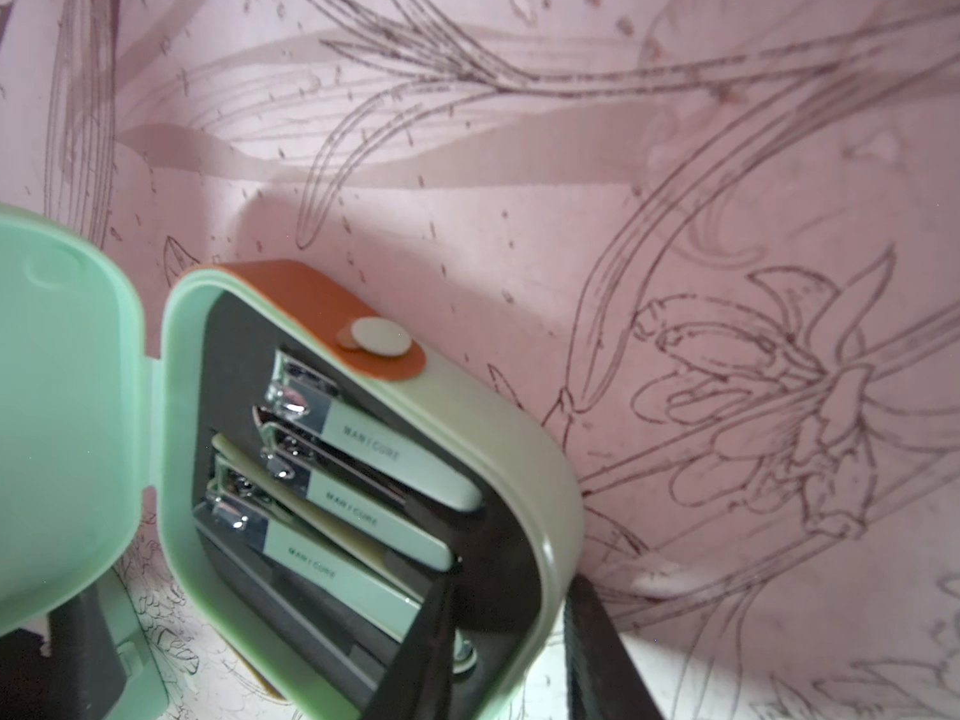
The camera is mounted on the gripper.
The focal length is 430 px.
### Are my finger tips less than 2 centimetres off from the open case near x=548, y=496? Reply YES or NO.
NO.

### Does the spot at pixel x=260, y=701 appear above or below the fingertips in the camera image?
Below.

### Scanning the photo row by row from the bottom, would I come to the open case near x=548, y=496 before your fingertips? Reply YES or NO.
NO.

